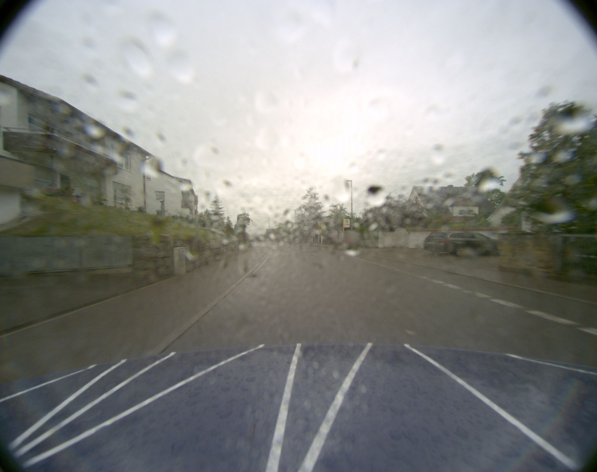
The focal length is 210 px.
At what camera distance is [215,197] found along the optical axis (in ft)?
112

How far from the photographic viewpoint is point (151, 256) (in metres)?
7.62

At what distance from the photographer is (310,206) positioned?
175 ft

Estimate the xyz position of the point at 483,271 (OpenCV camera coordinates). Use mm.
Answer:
(7029, 1268, 8026)

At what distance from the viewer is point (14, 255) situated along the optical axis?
19.0 ft

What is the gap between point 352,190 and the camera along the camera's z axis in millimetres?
25781

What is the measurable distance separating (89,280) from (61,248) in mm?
1199

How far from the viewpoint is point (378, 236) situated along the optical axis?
19.8 m

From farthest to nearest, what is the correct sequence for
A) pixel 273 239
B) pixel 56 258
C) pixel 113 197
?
1. pixel 273 239
2. pixel 113 197
3. pixel 56 258

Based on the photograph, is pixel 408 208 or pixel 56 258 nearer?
pixel 56 258

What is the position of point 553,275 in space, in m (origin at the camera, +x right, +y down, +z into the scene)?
(7.56, 1.11, 6.25)

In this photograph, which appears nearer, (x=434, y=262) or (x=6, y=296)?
(x=6, y=296)

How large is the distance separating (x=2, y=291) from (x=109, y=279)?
202 centimetres

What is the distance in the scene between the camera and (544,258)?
6.35m

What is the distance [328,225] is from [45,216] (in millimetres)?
27689

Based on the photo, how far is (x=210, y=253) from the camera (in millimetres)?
11973

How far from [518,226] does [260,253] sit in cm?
1939

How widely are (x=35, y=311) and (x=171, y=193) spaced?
31.0 m

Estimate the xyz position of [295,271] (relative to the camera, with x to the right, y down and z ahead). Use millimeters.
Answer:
(-202, 1584, 10156)

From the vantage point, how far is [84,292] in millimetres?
5547

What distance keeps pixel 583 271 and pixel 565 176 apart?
3076 millimetres

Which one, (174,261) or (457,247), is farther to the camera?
(457,247)

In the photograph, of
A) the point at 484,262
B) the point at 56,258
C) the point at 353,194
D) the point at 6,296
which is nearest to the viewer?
the point at 6,296
